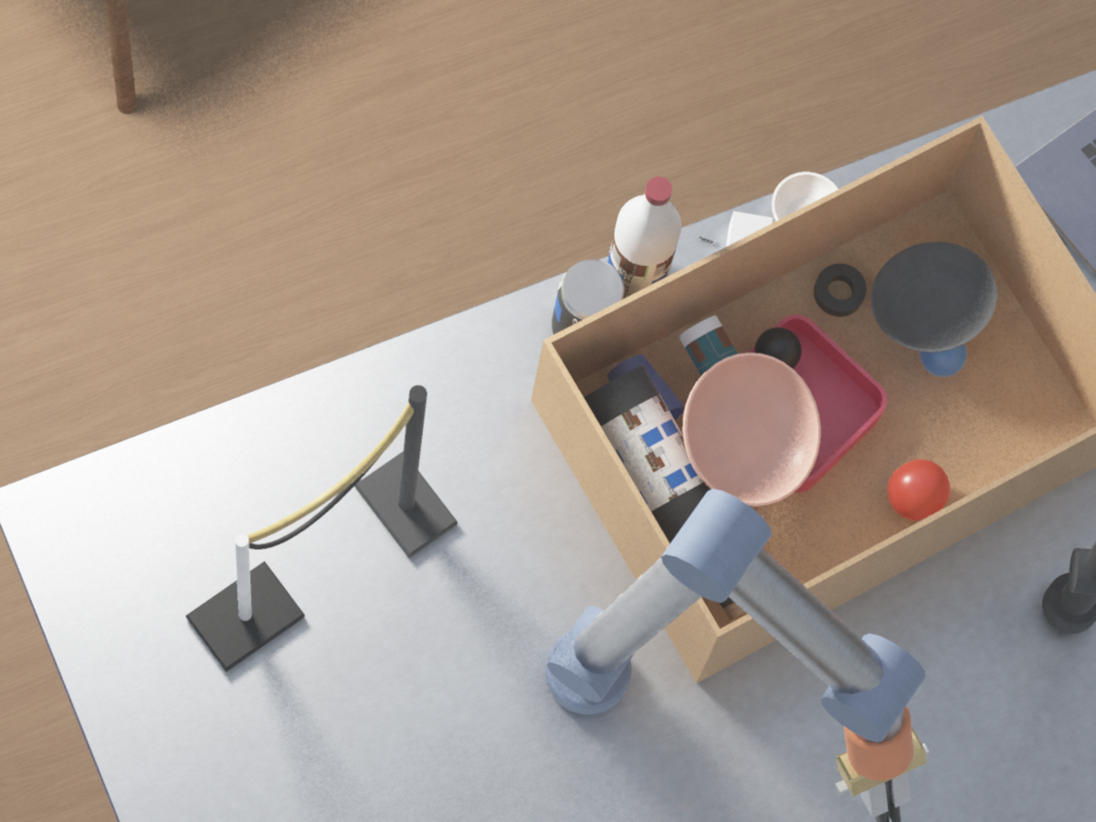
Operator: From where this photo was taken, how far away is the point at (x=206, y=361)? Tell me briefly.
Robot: 4.91 meters from the camera.
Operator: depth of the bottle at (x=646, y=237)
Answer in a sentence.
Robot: The camera is 4.10 meters from the bottle at (x=646, y=237).
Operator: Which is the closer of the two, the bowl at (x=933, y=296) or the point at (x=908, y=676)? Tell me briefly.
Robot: The point at (x=908, y=676), by the look of it.
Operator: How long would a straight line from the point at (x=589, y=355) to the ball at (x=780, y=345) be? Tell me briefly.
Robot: 0.23 meters or so.
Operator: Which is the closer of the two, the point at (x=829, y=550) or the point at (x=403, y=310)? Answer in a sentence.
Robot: The closer one is the point at (x=829, y=550).
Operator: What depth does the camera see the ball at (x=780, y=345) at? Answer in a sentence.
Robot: I'd say 4.19 meters.
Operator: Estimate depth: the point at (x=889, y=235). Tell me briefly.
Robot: Estimated at 4.34 meters.
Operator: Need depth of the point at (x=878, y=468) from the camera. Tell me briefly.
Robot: Looks like 4.25 meters.
